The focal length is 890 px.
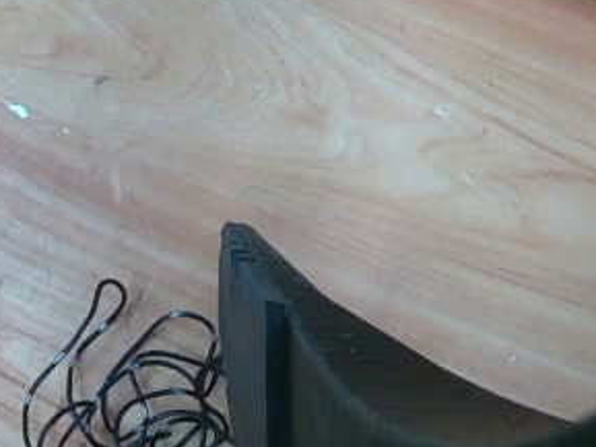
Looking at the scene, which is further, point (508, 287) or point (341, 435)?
point (508, 287)

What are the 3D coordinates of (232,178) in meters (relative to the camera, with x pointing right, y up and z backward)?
(-0.019, 0.013, -0.252)

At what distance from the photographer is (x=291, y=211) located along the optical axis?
25.3 centimetres

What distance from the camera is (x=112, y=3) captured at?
0.837ft

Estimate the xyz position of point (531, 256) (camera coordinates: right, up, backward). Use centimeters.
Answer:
(6.1, -0.8, -25.6)

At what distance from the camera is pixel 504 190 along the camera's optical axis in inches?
10.11

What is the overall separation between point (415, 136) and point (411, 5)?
39 millimetres

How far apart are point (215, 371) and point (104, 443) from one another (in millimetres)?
36

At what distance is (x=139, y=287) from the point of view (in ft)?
0.813

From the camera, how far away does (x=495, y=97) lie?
0.259 meters

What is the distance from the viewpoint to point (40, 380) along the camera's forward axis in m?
0.243

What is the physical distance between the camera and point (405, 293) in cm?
25.2

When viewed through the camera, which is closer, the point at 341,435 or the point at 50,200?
the point at 341,435

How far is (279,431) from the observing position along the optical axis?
94 mm

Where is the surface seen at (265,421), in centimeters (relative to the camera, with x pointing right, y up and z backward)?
(-0.4, -2.2, -10.1)

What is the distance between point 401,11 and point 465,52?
0.021m

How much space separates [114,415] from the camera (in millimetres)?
244

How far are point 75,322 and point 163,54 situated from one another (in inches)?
3.20

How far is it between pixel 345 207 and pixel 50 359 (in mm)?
92

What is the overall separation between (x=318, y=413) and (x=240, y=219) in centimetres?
17.6

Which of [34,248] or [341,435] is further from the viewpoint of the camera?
[34,248]
